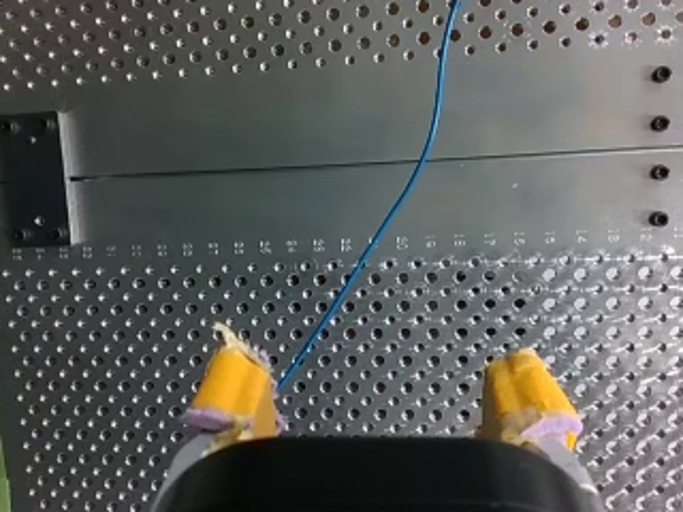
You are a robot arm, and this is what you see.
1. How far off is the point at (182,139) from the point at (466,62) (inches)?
8.1in.
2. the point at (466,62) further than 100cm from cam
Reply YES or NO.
NO.
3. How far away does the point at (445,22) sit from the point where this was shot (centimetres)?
42.3cm.
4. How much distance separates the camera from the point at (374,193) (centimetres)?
44.6cm.
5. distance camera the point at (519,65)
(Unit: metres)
0.416m.
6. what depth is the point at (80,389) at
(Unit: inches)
20.2in.
